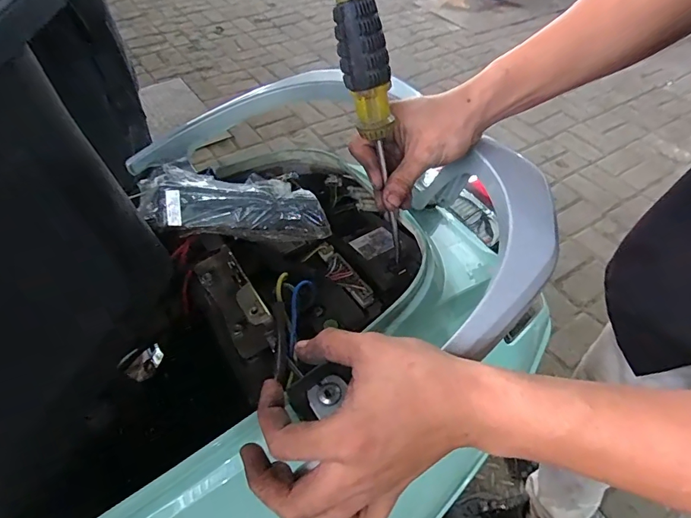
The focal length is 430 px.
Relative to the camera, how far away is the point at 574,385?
8.58 inches

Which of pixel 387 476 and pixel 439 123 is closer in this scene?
pixel 387 476

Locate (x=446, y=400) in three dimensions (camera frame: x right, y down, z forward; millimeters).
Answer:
(52, 72, 219)

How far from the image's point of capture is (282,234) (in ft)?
1.302

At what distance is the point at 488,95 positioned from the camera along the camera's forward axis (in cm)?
33.6

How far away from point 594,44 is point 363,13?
18.0cm

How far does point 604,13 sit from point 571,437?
30.3cm

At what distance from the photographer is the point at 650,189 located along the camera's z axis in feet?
5.481

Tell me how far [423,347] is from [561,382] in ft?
0.235

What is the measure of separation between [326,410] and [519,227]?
0.612 feet

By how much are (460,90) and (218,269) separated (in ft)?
0.893

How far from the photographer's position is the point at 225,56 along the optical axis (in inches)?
95.48

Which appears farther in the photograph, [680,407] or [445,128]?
[445,128]

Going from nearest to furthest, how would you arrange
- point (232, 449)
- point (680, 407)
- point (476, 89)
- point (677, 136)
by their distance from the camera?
point (680, 407), point (232, 449), point (476, 89), point (677, 136)

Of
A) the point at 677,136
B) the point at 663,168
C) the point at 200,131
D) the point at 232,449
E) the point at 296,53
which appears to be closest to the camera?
the point at 232,449

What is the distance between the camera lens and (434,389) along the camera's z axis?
22.0 centimetres

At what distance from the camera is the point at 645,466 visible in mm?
195

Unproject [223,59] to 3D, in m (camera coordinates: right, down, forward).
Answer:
(-0.685, -1.121, 2.398)

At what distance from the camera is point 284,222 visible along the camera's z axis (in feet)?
1.280

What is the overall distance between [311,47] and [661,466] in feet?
9.028

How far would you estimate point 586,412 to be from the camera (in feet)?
0.670

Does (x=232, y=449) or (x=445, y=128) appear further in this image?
(x=445, y=128)

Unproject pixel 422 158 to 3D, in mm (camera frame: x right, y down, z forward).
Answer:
(63, -81, 346)
